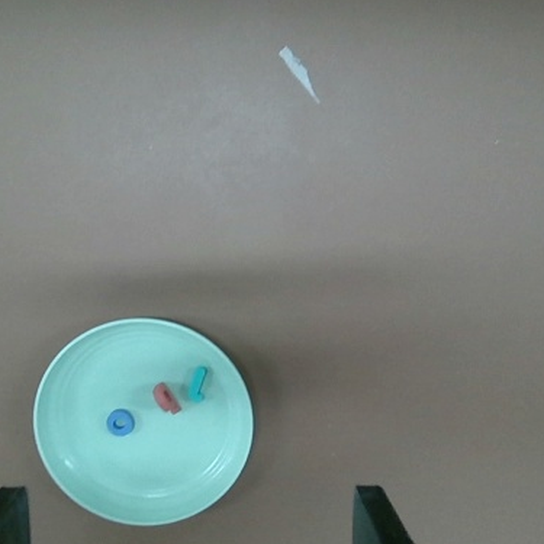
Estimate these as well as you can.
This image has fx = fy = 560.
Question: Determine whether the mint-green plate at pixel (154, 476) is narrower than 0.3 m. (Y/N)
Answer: Y

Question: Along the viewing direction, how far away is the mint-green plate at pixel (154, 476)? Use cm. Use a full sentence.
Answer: From where the picture was taken, the mint-green plate at pixel (154, 476) is about 53.4 cm away.

